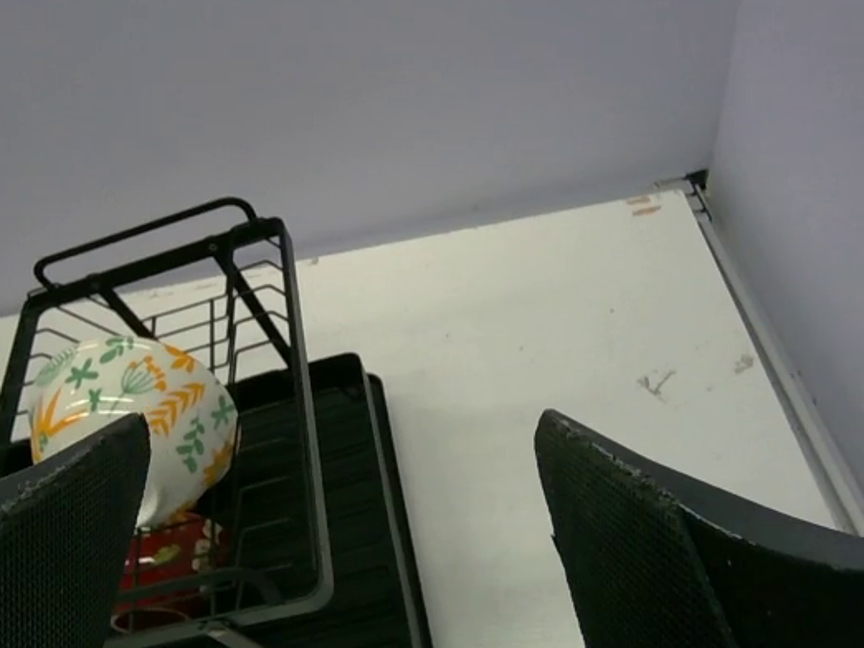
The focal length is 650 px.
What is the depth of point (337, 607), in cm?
53.0
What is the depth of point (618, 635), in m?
0.103
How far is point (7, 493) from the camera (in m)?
0.096
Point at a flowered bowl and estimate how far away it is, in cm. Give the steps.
Position in the image: (98, 381)
Edge pixels: (44, 366), (221, 476)
Apparent span = sqrt((221 - 44)^2 + (476 - 366)^2) = 208 px
Actual span ≈ 10.9 cm
Distance from the camera = focal length * actual span / apparent span = 650 * 10.9 / 208 = 34.1 cm
